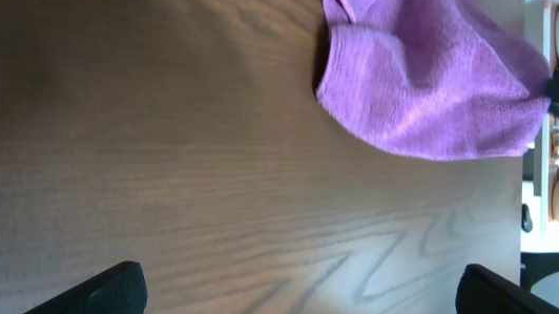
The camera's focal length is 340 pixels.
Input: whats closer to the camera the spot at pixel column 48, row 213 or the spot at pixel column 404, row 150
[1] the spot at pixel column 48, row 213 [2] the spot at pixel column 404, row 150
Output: [1] the spot at pixel column 48, row 213
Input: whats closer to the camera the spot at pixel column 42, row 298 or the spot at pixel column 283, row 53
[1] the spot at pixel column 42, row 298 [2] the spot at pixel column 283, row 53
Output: [1] the spot at pixel column 42, row 298
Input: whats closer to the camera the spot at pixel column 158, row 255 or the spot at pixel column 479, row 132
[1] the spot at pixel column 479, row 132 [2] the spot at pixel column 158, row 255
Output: [2] the spot at pixel column 158, row 255
